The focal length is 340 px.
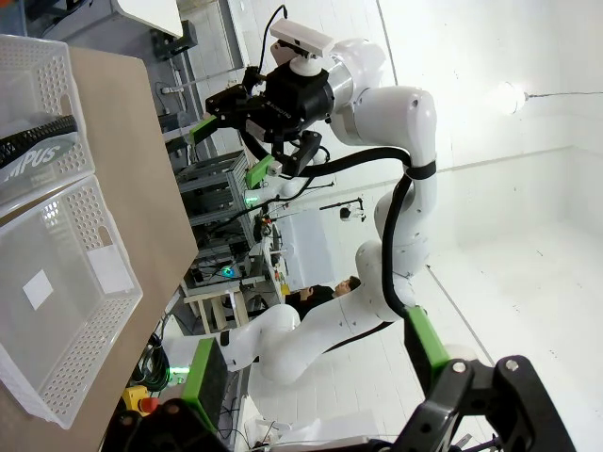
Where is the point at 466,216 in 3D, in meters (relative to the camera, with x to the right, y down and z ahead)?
(2.213, -0.204, 4.243)

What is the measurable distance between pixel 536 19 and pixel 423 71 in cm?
188.9

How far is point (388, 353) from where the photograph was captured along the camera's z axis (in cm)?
307.8

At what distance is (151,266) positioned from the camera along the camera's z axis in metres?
0.70

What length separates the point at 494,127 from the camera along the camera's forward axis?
12.234ft

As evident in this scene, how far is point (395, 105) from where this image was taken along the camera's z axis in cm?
45.5

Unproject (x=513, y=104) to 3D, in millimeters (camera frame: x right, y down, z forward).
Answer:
(2641, -1594, 3515)

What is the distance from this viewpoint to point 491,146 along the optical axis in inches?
151.09

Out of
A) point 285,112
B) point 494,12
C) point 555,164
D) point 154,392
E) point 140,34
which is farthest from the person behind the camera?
point 555,164

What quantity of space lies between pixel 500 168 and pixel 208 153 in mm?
3710

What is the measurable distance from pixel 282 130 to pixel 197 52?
3661mm

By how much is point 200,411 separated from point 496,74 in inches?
179.90

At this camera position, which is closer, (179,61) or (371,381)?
(371,381)

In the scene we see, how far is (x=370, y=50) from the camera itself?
1.553 feet

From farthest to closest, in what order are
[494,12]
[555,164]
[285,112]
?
[555,164] → [494,12] → [285,112]

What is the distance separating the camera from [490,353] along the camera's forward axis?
8.706 feet

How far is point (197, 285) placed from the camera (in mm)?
2884

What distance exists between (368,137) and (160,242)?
21.29 inches

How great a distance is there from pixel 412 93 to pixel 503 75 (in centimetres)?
417.0

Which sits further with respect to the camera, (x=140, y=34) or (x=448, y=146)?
(x=448, y=146)

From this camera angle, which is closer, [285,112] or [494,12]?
[285,112]

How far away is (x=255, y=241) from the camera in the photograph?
9.083ft

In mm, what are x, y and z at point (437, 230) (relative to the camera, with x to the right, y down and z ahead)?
(1816, -14, 4354)
